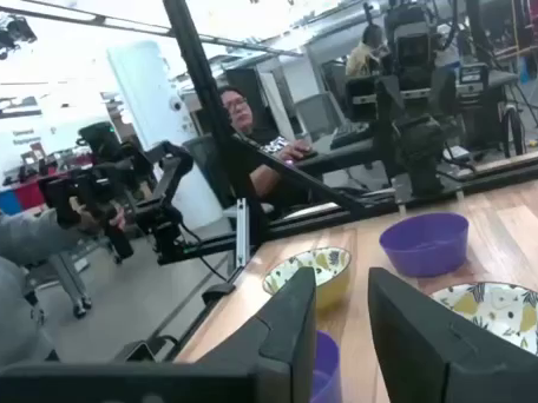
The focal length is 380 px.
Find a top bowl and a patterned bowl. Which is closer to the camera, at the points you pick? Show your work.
Top bowl: at (430, 251), depth ≈ 46.6 cm
Patterned bowl: at (509, 310), depth ≈ 32.3 cm
Depths: 32.3 < 46.6
Closer: patterned bowl
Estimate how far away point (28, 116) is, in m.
3.65
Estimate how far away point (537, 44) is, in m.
3.88
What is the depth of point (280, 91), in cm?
449.0
